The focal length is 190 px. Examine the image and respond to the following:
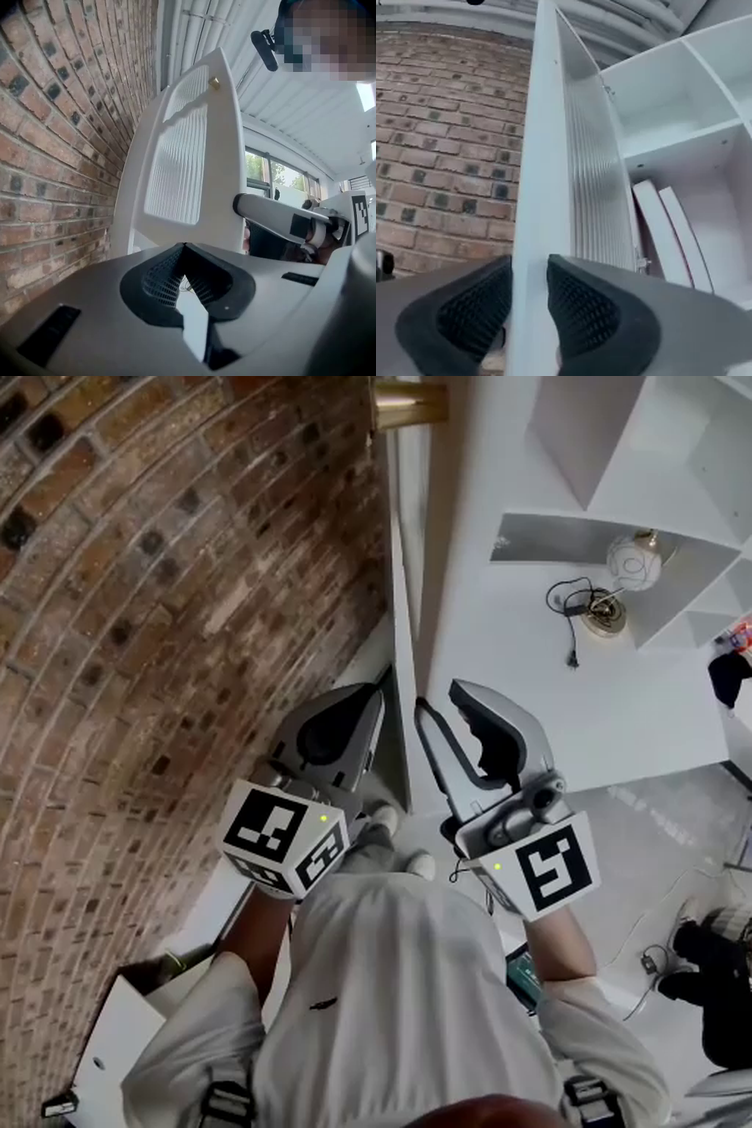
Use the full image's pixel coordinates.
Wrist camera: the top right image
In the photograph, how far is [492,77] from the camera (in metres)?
0.696

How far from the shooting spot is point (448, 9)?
0.658 metres

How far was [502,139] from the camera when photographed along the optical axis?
607 mm

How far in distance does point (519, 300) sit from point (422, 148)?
1.932ft

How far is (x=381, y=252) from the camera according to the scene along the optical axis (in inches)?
4.70

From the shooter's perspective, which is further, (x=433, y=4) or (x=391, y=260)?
(x=433, y=4)

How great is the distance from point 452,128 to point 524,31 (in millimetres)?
859

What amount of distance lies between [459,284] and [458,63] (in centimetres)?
95.0

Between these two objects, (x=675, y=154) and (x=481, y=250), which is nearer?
(x=675, y=154)

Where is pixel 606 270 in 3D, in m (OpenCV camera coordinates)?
(0.022, 0.041, 0.092)

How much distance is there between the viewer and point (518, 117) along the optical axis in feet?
2.191

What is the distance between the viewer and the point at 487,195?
20.57 inches

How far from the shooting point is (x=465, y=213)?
0.480 meters

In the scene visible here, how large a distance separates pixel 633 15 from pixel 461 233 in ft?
5.526

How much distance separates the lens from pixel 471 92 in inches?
24.58

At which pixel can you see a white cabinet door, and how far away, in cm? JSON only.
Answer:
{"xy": [543, 206], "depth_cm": 12.4}

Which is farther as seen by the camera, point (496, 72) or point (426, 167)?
point (496, 72)

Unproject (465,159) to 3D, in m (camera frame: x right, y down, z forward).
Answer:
(-0.308, -0.083, 0.528)
